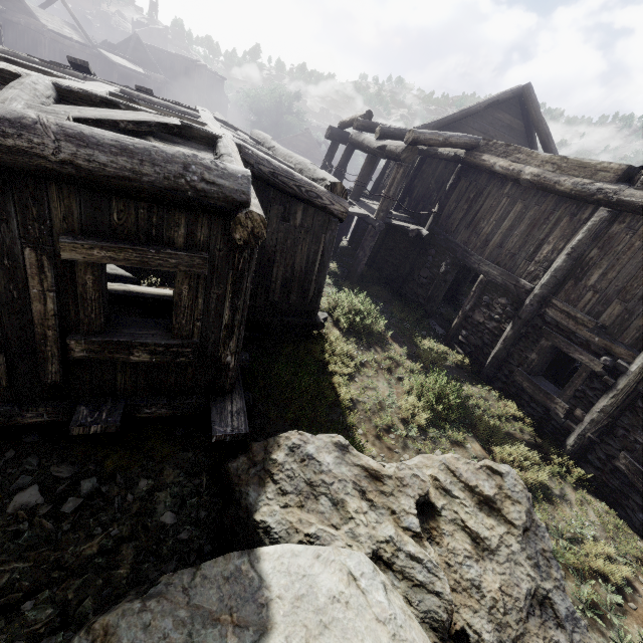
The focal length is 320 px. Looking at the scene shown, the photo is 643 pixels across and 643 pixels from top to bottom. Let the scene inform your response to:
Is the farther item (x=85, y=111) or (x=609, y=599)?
(x=609, y=599)

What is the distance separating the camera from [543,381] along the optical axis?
7648 mm

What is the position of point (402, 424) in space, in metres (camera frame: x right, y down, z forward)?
(1.57, 1.99, 6.23)

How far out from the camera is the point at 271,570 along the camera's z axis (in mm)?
2684

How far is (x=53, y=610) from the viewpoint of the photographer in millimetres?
2818

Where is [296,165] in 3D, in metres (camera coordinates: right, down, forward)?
(-0.59, -3.78, 7.77)

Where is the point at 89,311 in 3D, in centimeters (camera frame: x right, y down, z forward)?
(-251, -10, 348)

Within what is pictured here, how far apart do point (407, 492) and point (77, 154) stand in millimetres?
4564

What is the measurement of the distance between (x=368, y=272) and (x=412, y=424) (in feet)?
26.3

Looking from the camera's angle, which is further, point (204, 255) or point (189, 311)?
point (189, 311)

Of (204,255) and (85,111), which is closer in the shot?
(204,255)

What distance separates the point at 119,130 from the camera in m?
4.13

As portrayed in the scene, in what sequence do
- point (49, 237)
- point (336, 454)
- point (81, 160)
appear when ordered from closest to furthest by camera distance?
point (81, 160), point (49, 237), point (336, 454)

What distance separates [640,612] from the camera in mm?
4480

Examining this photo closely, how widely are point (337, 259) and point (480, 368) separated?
7.14m

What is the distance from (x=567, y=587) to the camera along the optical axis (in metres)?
4.46

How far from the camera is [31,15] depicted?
28.0 m

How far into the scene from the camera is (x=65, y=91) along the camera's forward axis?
404 centimetres

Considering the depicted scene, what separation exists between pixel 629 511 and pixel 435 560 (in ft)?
17.4

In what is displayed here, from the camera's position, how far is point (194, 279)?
12.1ft

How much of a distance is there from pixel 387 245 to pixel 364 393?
28.7 ft

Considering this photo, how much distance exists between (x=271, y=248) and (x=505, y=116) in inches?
591

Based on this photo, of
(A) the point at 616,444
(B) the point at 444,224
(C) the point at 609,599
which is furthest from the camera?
(B) the point at 444,224
